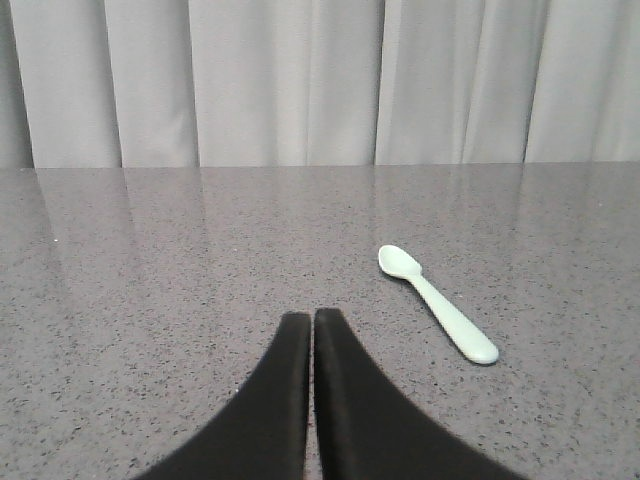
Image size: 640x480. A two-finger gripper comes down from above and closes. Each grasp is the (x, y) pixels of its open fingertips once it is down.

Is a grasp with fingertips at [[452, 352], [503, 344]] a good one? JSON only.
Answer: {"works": false, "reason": "off_balance"}

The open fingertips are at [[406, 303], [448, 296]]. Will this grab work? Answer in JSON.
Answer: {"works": true}

